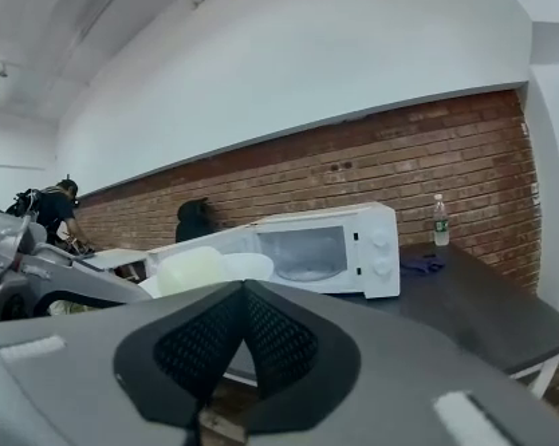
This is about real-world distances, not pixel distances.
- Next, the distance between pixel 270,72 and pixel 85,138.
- Around 269.6 centimetres
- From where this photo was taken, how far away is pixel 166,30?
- Around 111.5 centimetres
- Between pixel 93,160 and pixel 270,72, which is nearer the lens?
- Pixel 270,72
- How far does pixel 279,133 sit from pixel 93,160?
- Around 234.7 centimetres
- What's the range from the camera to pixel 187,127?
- Around 117.0 centimetres
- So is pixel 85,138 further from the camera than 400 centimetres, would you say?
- Nope
